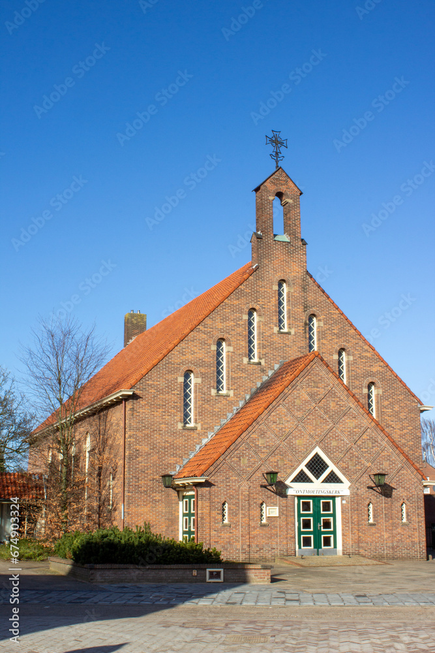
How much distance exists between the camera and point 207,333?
27438mm

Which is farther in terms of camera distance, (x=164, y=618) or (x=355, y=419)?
(x=355, y=419)

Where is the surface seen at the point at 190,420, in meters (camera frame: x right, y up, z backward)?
(-1.08, -3.77, -26.61)

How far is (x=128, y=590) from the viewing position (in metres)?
16.4

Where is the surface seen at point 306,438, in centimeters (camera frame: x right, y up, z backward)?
(337, -421, -2486)

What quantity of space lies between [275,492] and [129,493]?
17.9ft

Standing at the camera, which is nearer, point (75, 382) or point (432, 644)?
point (432, 644)

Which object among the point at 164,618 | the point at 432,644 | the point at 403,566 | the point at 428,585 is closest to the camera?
the point at 432,644

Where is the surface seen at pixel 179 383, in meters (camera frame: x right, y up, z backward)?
(-1.54, -2.29, -26.44)

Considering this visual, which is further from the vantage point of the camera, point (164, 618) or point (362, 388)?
point (362, 388)

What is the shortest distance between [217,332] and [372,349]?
25.0ft

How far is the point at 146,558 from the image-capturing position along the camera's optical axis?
18.7m

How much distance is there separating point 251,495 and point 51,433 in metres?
12.6

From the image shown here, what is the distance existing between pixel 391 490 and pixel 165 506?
8.74m

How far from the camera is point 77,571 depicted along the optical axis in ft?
62.1

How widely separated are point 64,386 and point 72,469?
373cm

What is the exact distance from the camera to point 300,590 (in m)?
16.4

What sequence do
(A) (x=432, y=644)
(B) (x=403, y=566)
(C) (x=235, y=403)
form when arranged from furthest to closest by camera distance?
1. (C) (x=235, y=403)
2. (B) (x=403, y=566)
3. (A) (x=432, y=644)

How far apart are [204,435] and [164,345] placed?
490 cm

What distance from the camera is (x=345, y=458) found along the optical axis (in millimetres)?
25203

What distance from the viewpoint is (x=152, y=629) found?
11703mm

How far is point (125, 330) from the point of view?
1724 inches

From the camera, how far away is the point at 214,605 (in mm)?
14312
